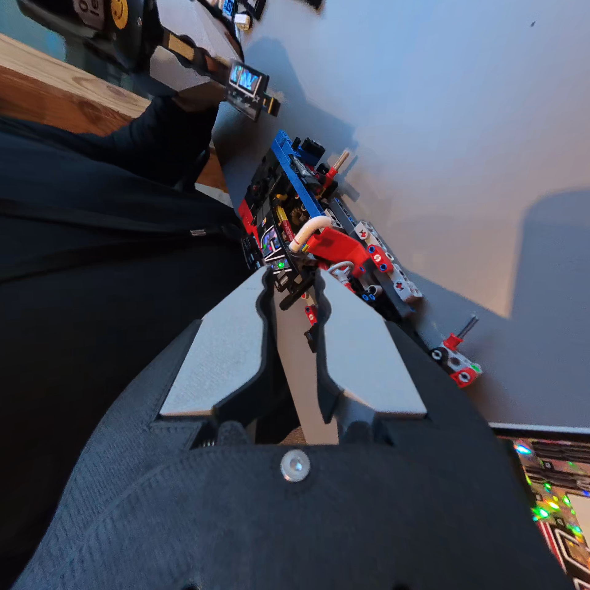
Give me the range from the camera to the surface at (32, 227).
The picture puts the surface at (32, 227) at a depth of 226mm.

The surface at (530, 474) — depth?
From the lens, the surface at (530, 474) is about 132mm away.

farther from camera: the surface at (384, 61) or the surface at (391, 405)?
Of the surface at (384, 61) and the surface at (391, 405), the one farther from the camera is the surface at (384, 61).

distance camera the surface at (389, 48)
The range from the camera to the surface at (389, 48) is 188mm.

Estimate how far from the lens the surface at (344, 397) is.
In this image, the depth of the surface at (344, 397) is roughly 68mm.

